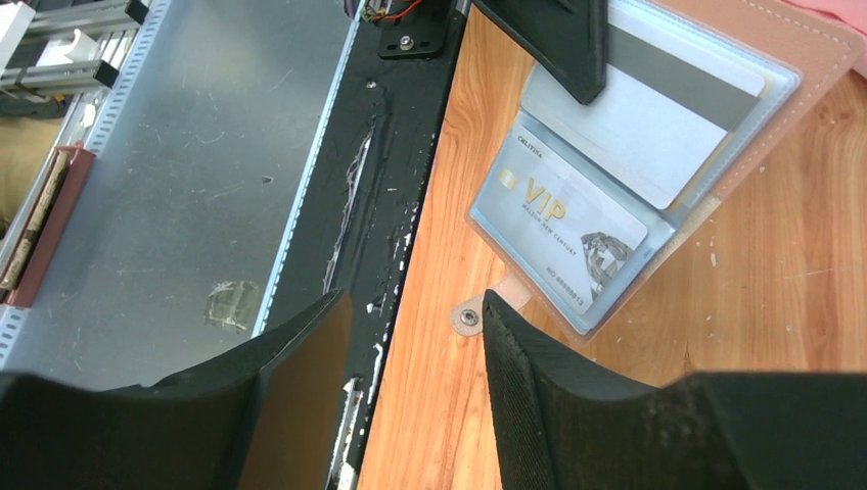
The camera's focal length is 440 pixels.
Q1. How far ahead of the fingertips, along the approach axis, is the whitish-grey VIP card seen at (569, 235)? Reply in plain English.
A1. Ignoring sideways offset, the whitish-grey VIP card seen at (569, 235) is ahead of the fingertips along the approach axis by 5 centimeters.

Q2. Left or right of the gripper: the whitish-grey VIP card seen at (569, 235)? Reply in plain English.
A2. Measured against the claw, the whitish-grey VIP card seen at (569, 235) lies right.

